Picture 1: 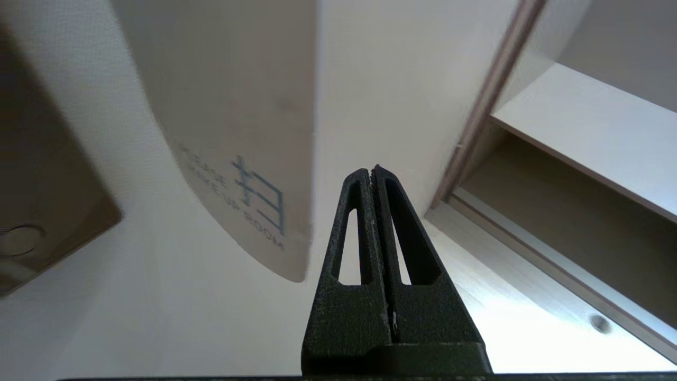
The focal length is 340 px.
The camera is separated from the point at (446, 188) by 109.8 centimetres.
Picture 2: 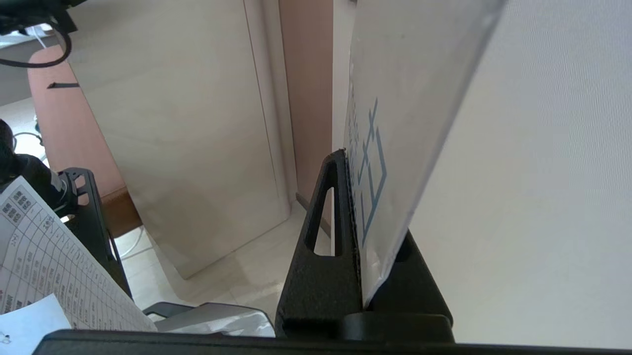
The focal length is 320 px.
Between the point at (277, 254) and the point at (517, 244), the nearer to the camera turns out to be the point at (517, 244).
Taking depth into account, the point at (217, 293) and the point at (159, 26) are 84.3 centimetres apart.
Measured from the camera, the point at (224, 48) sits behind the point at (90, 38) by 15.8 centimetres.
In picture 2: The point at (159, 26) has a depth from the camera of 59.2 centimetres.
